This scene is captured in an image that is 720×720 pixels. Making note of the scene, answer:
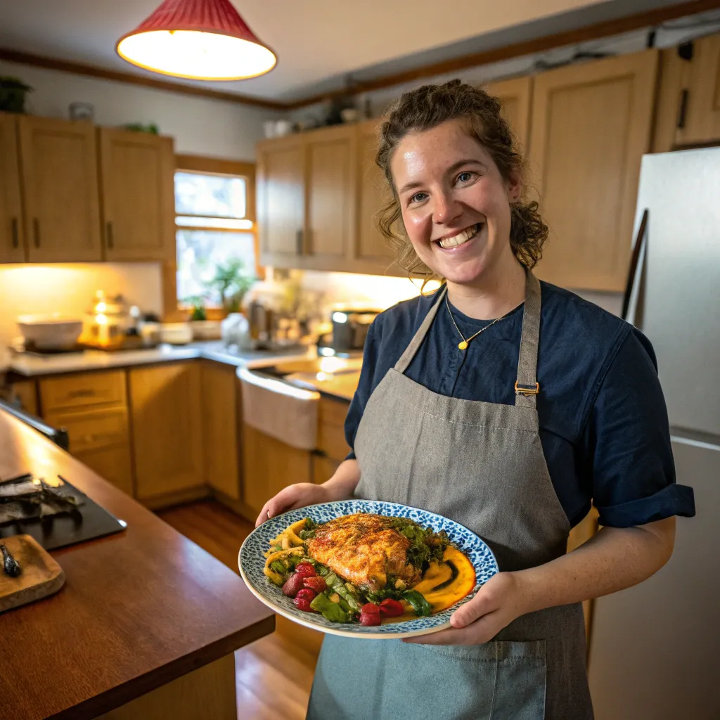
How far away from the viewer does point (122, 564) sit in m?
1.14

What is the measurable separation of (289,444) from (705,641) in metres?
1.85

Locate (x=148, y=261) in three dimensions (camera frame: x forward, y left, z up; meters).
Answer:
(3.74, 1.32, 0.61)

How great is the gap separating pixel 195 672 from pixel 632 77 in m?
2.23

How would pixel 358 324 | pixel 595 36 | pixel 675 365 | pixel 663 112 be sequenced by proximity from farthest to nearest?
pixel 358 324, pixel 595 36, pixel 663 112, pixel 675 365

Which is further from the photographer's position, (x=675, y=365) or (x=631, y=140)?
(x=631, y=140)

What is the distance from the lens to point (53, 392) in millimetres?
3102

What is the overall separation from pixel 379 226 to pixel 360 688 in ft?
2.85

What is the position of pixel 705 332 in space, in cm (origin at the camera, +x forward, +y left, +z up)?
(167, -96, 8)

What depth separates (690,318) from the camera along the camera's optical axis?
1.70 metres

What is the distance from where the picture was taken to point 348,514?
3.52 feet

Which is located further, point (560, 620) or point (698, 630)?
point (698, 630)

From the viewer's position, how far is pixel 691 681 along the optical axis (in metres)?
1.75

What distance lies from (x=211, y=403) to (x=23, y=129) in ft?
5.72

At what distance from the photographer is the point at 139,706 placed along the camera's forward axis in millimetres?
928

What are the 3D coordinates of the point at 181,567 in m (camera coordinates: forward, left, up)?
(1.13, 0.34, -0.39)

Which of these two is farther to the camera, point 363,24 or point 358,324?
point 358,324

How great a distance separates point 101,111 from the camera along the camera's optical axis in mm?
3611

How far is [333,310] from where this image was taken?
339 centimetres

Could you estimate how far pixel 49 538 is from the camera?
1.21 m

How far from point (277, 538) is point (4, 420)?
5.05 ft

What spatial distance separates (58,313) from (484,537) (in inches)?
134

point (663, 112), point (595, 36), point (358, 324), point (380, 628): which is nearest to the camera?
point (380, 628)
